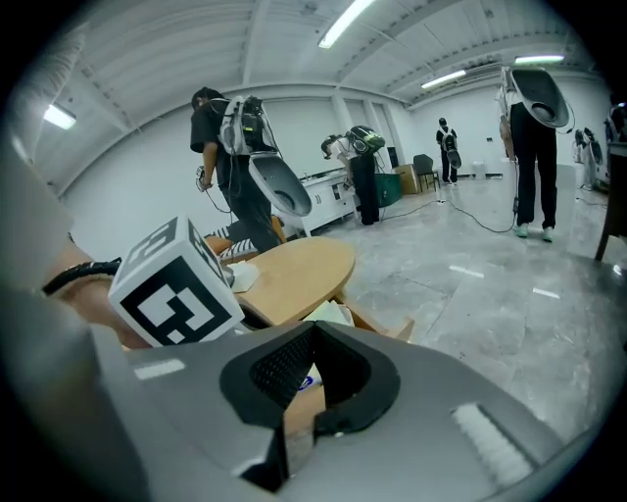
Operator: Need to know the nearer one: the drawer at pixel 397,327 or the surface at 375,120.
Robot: the drawer at pixel 397,327
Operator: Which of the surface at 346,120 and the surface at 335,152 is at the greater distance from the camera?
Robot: the surface at 346,120
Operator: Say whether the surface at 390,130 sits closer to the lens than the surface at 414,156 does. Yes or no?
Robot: no
